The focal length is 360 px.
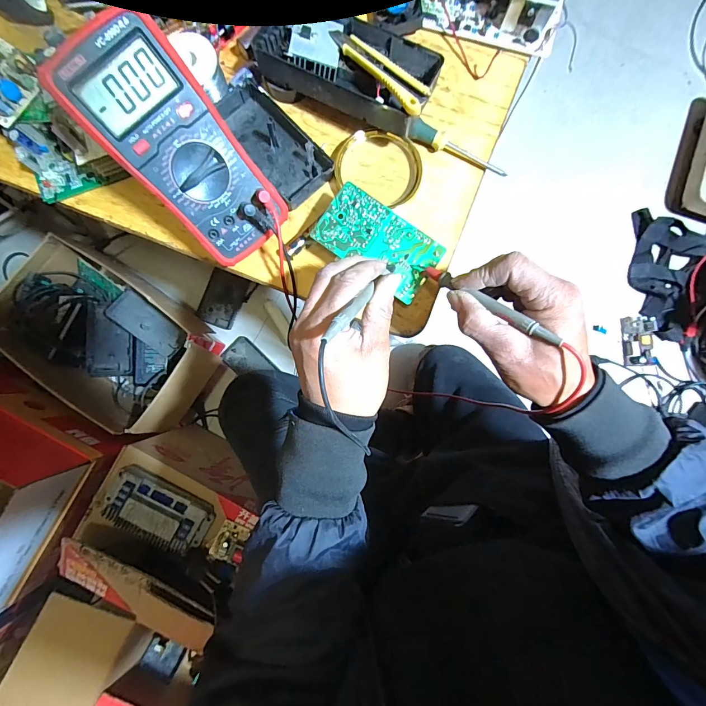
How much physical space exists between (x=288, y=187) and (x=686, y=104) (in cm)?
117.4

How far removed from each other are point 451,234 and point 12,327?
2.826ft

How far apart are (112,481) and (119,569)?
0.134 meters

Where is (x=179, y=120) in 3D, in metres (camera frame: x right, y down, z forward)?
(-0.138, -0.185, 0.284)

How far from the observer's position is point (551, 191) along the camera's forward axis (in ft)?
3.177

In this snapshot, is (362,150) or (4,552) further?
(4,552)

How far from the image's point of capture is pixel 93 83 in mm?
257

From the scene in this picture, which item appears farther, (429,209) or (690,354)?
(690,354)

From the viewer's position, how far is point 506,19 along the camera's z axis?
0.372m

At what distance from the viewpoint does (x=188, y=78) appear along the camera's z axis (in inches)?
10.88

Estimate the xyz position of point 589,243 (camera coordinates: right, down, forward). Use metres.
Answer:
(0.622, -0.288, 0.940)

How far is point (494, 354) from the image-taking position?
0.271 meters

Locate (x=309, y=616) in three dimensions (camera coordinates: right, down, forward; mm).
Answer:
(-34, 208, 282)

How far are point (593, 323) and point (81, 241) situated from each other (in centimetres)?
126.1

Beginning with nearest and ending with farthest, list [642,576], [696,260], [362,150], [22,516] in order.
[642,576] < [362,150] < [22,516] < [696,260]

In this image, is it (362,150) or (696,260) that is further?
(696,260)

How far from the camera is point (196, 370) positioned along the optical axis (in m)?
0.749

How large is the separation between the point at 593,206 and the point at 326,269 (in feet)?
3.263

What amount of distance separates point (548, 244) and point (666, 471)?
855mm

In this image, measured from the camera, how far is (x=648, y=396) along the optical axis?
0.899 meters

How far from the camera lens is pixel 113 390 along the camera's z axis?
2.673ft

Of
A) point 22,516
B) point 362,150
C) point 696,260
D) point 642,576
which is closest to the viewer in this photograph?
point 642,576

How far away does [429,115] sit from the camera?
382 millimetres
